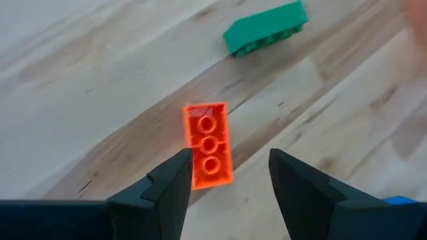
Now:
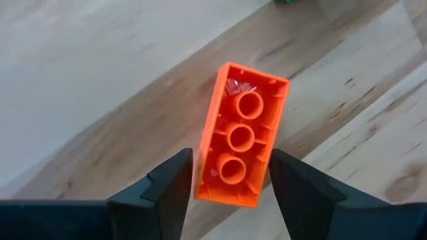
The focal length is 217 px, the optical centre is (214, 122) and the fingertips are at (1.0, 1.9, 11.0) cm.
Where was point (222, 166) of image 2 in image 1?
[204, 165]
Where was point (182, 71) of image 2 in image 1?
[171, 99]
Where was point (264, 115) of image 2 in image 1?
[218, 126]
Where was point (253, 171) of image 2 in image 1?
[224, 161]
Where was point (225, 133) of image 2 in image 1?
[198, 145]
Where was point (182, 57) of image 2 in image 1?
[171, 90]
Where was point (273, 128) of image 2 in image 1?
[225, 132]
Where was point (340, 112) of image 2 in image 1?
[276, 124]
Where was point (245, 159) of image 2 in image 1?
[217, 155]
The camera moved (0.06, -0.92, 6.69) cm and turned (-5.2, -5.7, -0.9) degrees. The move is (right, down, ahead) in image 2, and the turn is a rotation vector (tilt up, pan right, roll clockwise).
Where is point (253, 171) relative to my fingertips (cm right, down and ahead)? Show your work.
Match in image 1: (224, 161)
Lens distortion: small
With the camera's turn undone = (224, 161) rotated by (5.2, 5.7, 0.9) degrees = (245, 142)
Shift in y = 142 - 171 = -29 px
Pixels from centre = 142 - 122 = 20 px
Depth = (focal length * move down - pixels from centre * move ahead) / shift = (217 * (-0.92) - 20 * 6.69) / (-29) = (-199.64 - 133.8) / (-29) = -333.44 / (-29) = 11.5 cm
Right of the camera = (x - centre x) * depth / focal length = (253 - 214) * 11.5 / 217 = 2.1 cm
Down from the camera = (y - centre y) * depth / focal length = (171 - 122) * 11.5 / 217 = 2.6 cm
Offset = (right, down, depth) - fingertips = (2.1, 2.6, 11.5) - (1.0, 1.9, 11.0) = (1.1, 0.7, 0.5) cm
Between the fingers? yes
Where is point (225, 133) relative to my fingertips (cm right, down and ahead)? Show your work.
Match in image 1: (198, 145)
Lens distortion: small
With the camera's turn undone = (198, 145) rotated by (5.2, 5.7, 0.9) degrees = (219, 125)
Shift in y = 125 - 133 = -8 px, too small to triangulate
Depth by eye ~ 10.1 cm
Right of the camera = (x - centre x) * depth / focal length = (225 - 214) * 10.1 / 217 = 0.5 cm
Down from the camera = (y - centre y) * depth / focal length = (133 - 122) * 10.1 / 217 = 0.5 cm
Offset = (right, down, depth) - fingertips = (0.5, 0.5, 10.1) - (1.0, 1.9, 11.0) = (-0.5, -1.4, -0.9) cm
Between the fingers? maybe
